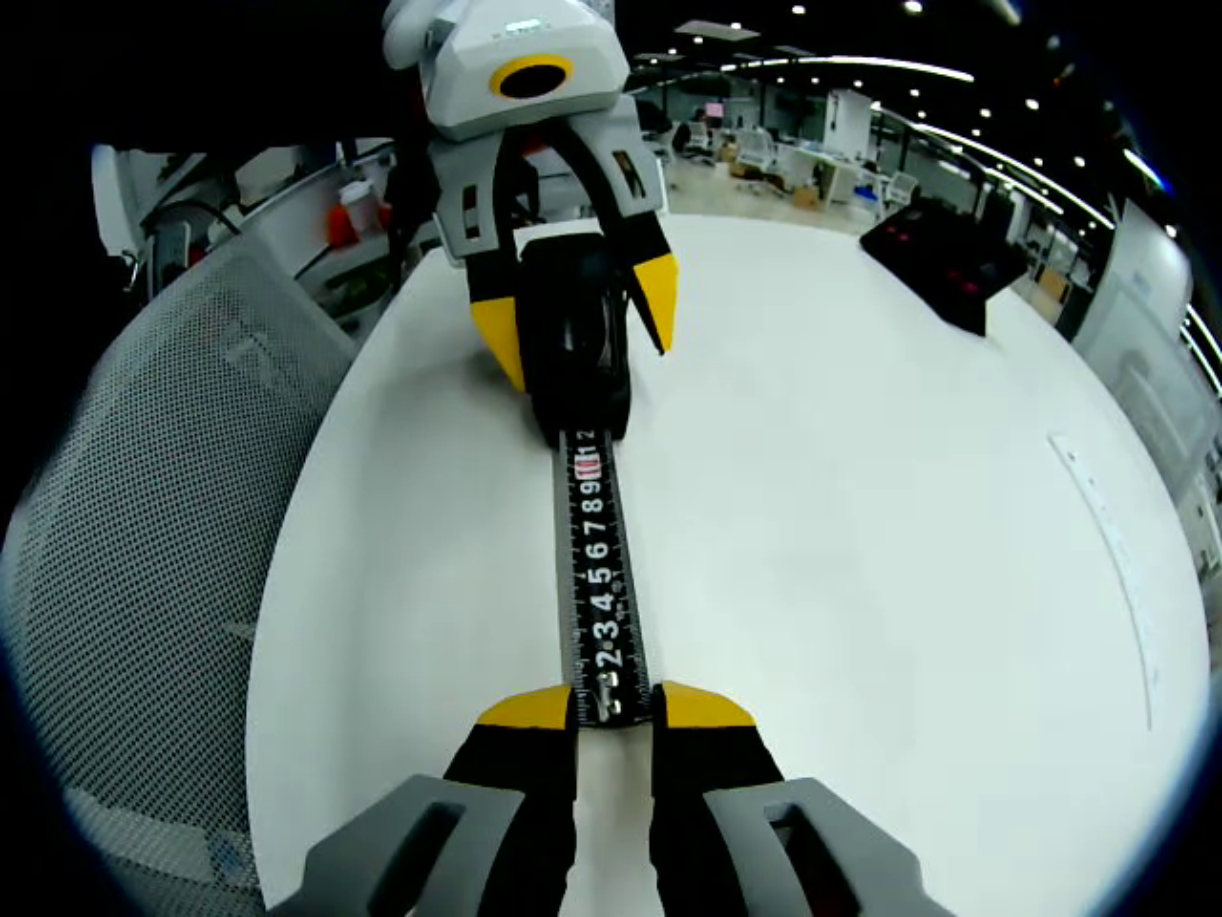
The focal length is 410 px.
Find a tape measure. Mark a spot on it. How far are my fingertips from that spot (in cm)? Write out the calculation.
Where the fingertips would meet: at (628, 669), depth ≈ 12.5 cm
Tape measure: at (608, 669), depth ≈ 11.7 cm
Ahead = object depth - fingertip depth = 11.7 - 12.5 = -0.8 cm
Right of the fingertips ≈ -0.7 cm
Down from the fingertips ≈ -0.4 cm
Total distance = sqrt(ahead^2 + right^2 + down^2) = sqrt((-0.8)^2 + (-0.7)^2 + (-0.4)^2) = 1.1 cm
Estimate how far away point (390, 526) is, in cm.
16.9
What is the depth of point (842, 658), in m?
0.126
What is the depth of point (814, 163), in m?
2.695
